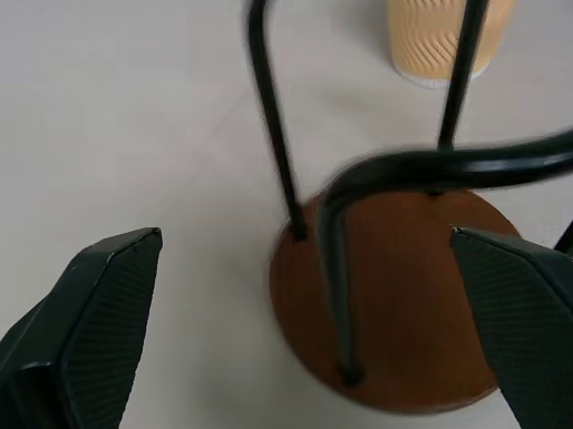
Input: Is it the surface at <67, 401> or the surface at <197, 158> that's closer to the camera?
Output: surface at <67, 401>
Input: Is it the surface at <492, 152> or the surface at <350, 366> that's closer to the camera?
Output: surface at <492, 152>
Input: Is it the surface at <398, 57> or the surface at <567, 348> that's closer to the camera?
Output: surface at <567, 348>
Input: Please determine how far apart the surface at <350, 366> and the surface at <492, 152> are. (in m) Just the number.
Output: 0.109
Input: Compute the norm of the vector from the surface at <567, 348> to the surface at <453, 200>. (in m) Just the number.
Output: 0.136
Input: How far away does the surface at <453, 200> sit from the point where this was shot, in m? Just the number.
Output: 0.197
Input: Estimate how far the surface at <67, 401> lies from the surface at <197, 158> in the physical scene. (in m) Just the number.
Output: 0.209
